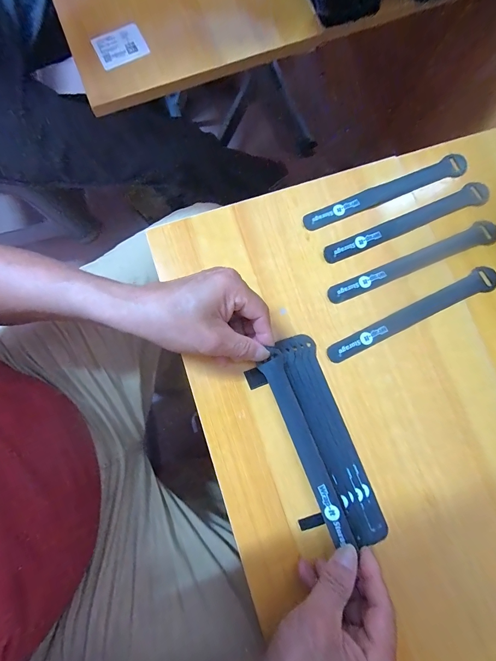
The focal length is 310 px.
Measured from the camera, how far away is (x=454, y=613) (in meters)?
0.293

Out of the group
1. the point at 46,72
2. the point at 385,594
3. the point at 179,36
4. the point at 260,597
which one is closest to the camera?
the point at 385,594

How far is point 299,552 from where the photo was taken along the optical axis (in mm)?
283

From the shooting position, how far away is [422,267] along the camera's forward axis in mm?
336

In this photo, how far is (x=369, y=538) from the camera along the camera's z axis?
0.283 m

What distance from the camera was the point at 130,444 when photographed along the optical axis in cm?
40.5

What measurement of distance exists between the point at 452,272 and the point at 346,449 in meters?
0.220

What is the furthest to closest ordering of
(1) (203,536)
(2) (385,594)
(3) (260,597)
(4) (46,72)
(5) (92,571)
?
(4) (46,72), (1) (203,536), (5) (92,571), (3) (260,597), (2) (385,594)

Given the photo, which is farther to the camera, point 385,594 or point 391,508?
point 391,508

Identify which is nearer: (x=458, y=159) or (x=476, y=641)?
(x=476, y=641)

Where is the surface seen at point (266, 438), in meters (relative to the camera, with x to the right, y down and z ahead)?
(0.018, 0.106, 0.303)

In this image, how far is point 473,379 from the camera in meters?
0.311

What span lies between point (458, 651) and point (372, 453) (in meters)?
0.195

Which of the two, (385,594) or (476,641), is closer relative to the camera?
(385,594)

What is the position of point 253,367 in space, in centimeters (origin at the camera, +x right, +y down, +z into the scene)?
(0.5, 3.7, 31.2)

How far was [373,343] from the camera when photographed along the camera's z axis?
1.043 feet

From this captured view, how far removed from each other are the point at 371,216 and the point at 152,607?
1.582 feet

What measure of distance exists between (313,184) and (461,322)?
0.218 m

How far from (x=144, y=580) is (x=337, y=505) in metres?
0.231

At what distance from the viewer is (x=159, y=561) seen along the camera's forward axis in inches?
13.73

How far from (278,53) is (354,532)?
55.5 cm

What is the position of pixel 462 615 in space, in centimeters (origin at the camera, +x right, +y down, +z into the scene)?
(20.1, 26.7, 28.9)

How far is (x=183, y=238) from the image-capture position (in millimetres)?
345
